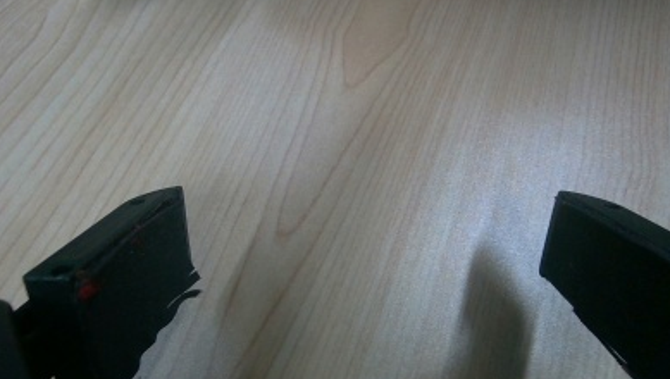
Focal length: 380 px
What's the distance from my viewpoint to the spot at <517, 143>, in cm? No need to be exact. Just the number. 13
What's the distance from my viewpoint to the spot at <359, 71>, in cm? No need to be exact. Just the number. 14
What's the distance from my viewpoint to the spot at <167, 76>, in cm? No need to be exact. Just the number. 14
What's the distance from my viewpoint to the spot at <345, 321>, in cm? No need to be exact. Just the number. 10
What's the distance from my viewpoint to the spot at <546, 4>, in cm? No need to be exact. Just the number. 15
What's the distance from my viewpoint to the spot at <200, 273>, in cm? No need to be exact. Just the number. 11
